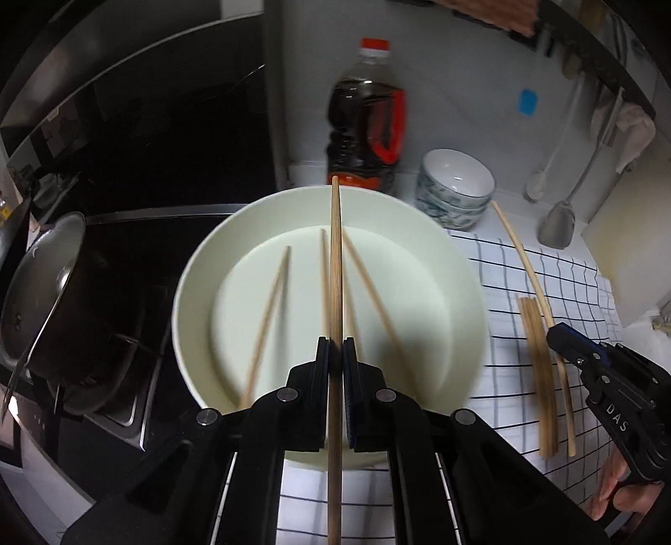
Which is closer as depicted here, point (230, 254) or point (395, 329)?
point (395, 329)

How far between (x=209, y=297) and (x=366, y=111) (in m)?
0.265

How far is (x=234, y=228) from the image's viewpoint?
26.5cm

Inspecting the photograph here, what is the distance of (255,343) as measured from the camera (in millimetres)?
239

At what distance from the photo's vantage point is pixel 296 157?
0.397 meters

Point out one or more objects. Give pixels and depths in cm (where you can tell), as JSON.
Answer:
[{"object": "spatula", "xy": [558, 227]}, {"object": "white plate", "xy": [201, 277], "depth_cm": 23.8}, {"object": "steel pot", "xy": [46, 289]}, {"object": "cutting board", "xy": [629, 235]}, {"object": "red cap", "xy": [375, 45]}, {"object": "wooden chopstick", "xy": [334, 260], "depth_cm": 15.1}]

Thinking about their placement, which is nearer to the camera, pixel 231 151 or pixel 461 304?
pixel 461 304

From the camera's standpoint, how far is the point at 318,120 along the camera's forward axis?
1.115 ft

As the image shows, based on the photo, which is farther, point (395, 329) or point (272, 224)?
point (272, 224)

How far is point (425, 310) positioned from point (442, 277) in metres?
0.043

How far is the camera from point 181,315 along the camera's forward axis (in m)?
0.198

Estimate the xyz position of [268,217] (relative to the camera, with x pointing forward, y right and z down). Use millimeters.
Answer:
(291, -80, -74)

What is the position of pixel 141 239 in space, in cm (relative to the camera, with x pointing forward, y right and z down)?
(34.9, -33.7, -7.1)

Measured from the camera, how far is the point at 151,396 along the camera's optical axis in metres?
0.214

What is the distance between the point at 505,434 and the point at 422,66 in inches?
18.90

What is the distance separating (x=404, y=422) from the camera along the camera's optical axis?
2.57 inches

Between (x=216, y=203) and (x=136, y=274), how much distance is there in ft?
0.574

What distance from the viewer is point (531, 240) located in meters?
0.391
